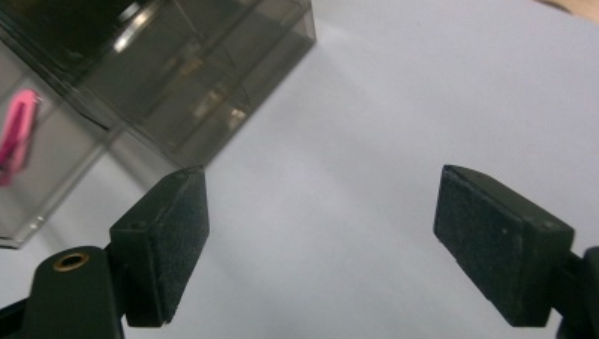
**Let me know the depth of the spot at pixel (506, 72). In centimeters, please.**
The camera is 20.9 cm from the spot at pixel (506, 72).

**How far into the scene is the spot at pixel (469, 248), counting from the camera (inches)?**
The depth is 3.3 in.

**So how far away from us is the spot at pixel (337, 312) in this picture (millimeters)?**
I'd estimate 176 mm.

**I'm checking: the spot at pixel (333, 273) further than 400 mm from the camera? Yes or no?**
no

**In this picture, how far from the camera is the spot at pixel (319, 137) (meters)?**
Roughly 0.214 m.

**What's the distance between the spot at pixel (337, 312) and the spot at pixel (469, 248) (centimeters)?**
My estimate is 11.0 cm.

